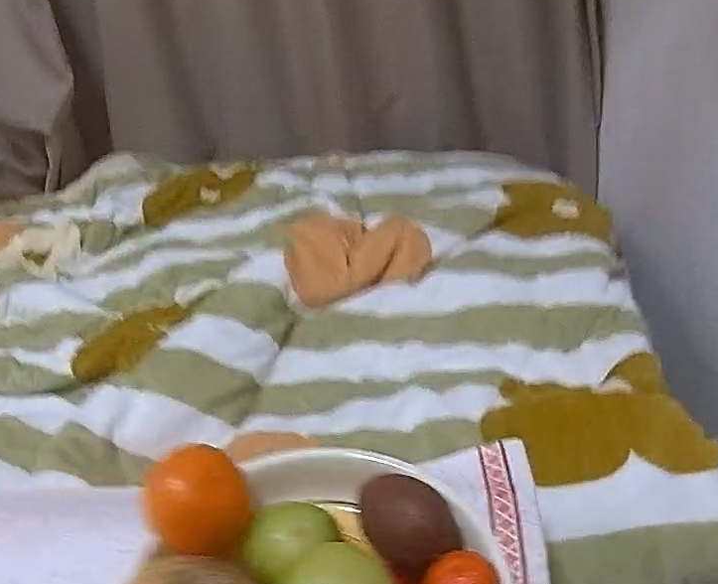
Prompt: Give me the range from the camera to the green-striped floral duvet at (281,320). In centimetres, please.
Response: 79.4 cm

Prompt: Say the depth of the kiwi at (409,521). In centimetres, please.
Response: 27.6 cm

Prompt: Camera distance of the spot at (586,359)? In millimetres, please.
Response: 693 mm

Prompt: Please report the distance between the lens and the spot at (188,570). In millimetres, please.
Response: 245 mm

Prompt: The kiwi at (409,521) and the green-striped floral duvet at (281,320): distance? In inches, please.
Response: 21.2 in

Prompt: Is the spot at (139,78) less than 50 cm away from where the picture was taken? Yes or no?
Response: no

